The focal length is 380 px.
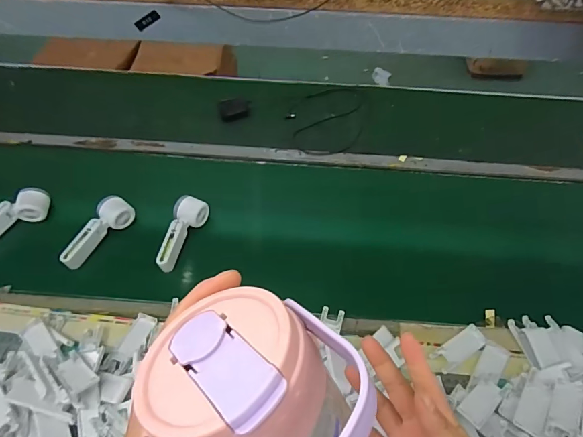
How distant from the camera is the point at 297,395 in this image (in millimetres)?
163

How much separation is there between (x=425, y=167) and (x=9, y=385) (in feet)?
2.975

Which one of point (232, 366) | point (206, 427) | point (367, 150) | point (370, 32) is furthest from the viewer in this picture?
point (367, 150)

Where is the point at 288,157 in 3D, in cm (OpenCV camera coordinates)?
(-0.5, -15.4, 96.7)

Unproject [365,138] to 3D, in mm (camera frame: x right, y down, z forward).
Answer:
(203, -217, 1018)

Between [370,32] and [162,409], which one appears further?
[370,32]

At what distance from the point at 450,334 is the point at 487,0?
567 millimetres

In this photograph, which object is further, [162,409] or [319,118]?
[319,118]

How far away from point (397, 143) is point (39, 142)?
0.951m

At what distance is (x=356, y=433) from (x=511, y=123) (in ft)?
3.892

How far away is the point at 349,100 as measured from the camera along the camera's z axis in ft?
3.639

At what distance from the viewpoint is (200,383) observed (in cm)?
16.9

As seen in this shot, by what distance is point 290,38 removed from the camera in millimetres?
296

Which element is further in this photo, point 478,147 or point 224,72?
point 224,72

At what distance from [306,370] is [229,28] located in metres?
0.256

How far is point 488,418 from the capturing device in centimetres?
55.3

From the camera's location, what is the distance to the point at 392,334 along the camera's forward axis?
657 millimetres

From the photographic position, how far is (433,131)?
1.026 metres

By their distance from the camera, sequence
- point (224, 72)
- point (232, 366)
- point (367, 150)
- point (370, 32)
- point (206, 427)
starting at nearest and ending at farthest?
point (206, 427) < point (232, 366) < point (370, 32) < point (367, 150) < point (224, 72)

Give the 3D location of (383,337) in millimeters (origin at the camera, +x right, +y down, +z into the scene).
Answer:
(158, 202, 646)

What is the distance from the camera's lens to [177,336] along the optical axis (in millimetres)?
196

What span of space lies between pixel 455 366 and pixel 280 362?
576 millimetres

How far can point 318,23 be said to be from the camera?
288 millimetres
